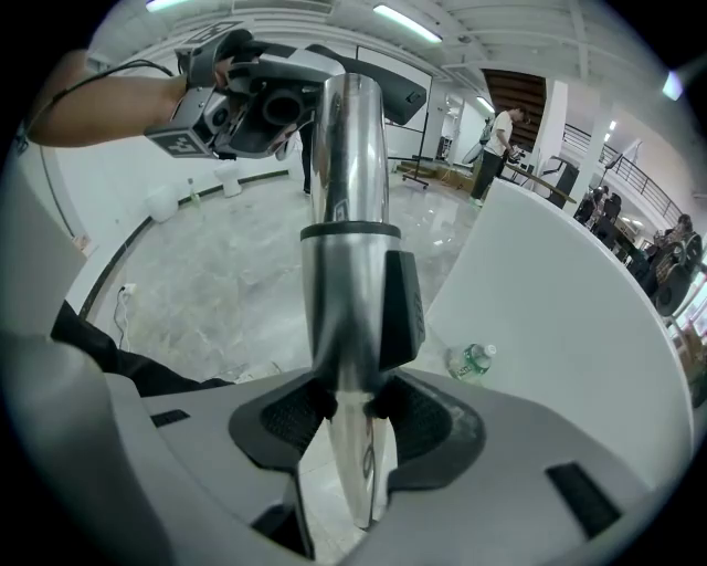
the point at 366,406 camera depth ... 82 millimetres
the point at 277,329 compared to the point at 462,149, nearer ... The point at 277,329
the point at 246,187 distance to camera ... 2228 millimetres
